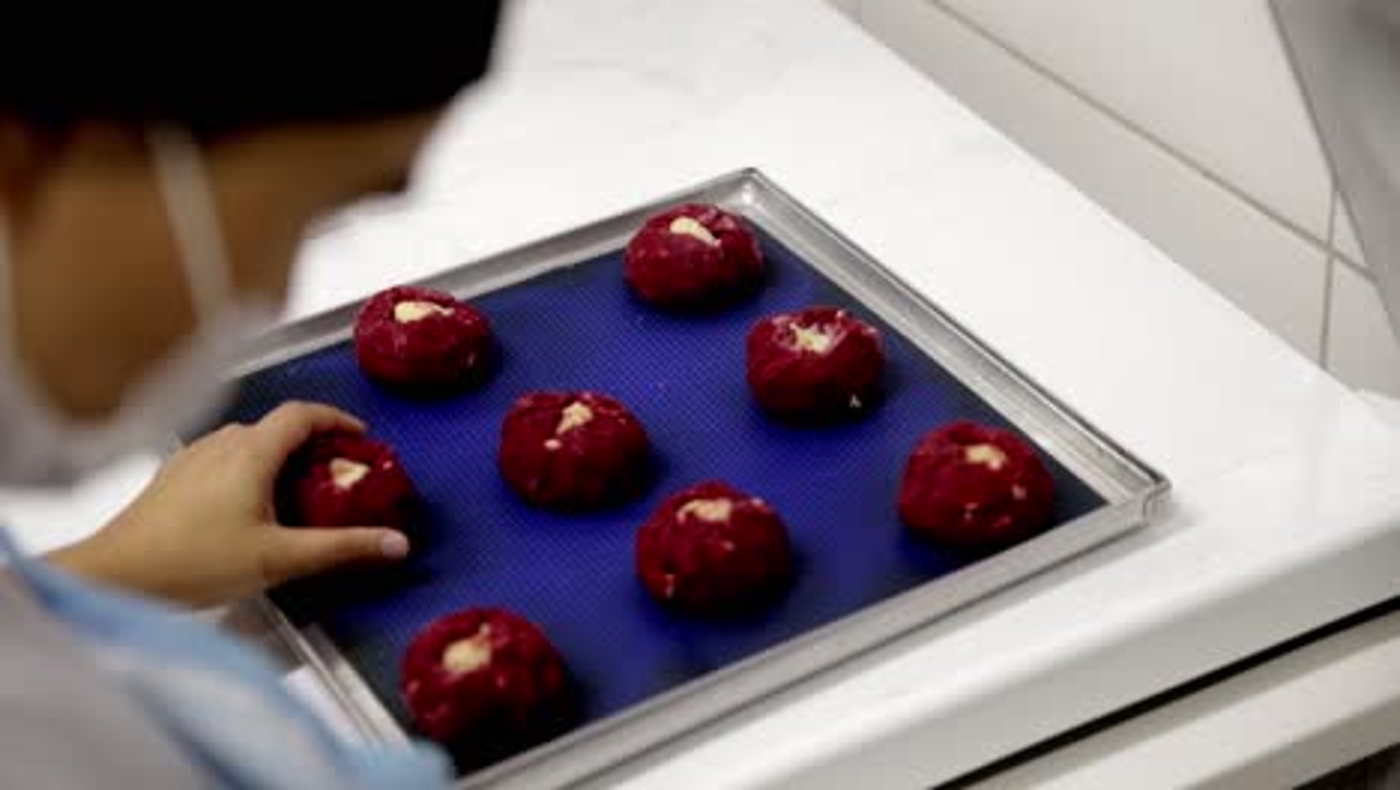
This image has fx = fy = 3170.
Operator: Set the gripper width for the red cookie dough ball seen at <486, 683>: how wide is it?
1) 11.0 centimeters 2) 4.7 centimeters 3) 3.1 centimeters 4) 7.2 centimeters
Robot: 4
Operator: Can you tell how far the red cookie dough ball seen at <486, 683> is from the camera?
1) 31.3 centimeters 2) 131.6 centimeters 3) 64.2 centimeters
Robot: 2
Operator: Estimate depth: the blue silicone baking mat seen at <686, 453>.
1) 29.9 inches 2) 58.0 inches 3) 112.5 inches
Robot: 2
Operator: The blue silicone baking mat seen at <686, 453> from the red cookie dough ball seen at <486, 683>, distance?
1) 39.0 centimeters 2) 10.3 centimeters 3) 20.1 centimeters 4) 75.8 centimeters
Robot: 3
